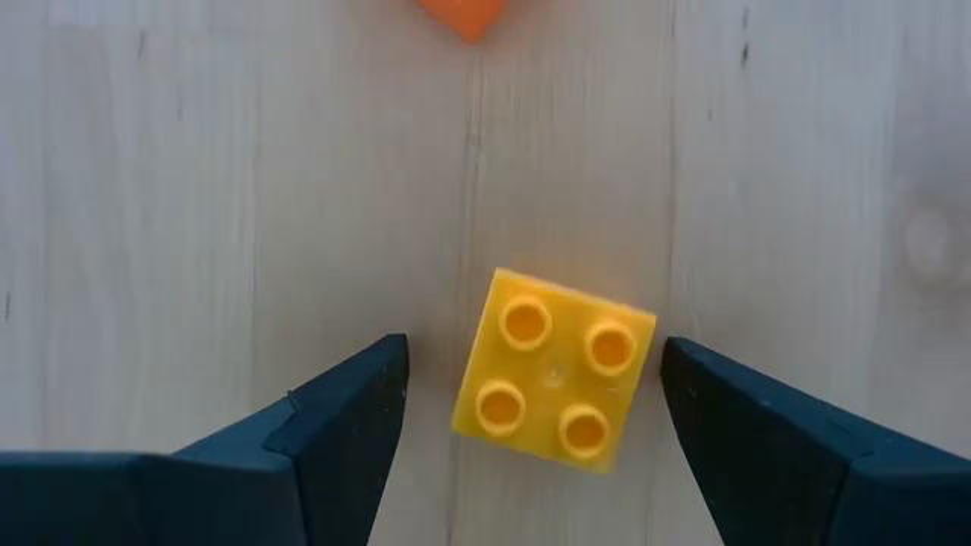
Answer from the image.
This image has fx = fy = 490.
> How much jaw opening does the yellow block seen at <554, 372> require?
1.2 in.
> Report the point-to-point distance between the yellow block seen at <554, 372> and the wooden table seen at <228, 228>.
3.1 in.
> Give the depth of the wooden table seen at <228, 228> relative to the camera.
4.3 in.
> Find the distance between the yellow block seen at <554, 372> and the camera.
3.6 in.
